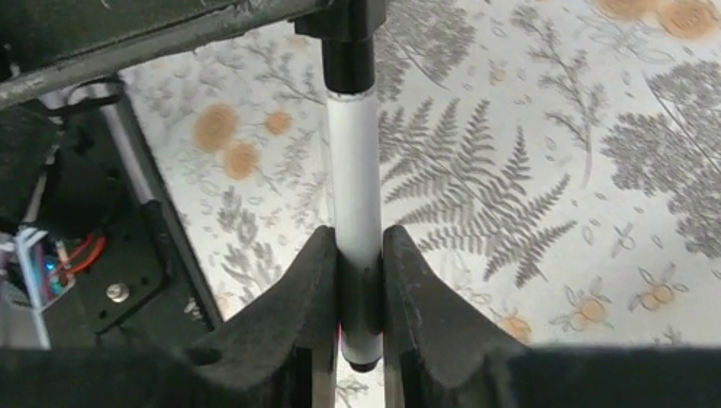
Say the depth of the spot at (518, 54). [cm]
It's 39.8 centimetres away.
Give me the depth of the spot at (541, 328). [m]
0.346 metres, roughly.
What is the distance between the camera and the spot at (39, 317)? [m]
I'd estimate 0.483 metres.
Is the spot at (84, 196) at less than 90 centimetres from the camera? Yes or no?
Yes.
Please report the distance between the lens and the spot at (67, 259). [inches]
About 19.1 inches from the camera.
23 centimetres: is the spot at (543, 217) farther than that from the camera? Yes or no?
Yes.
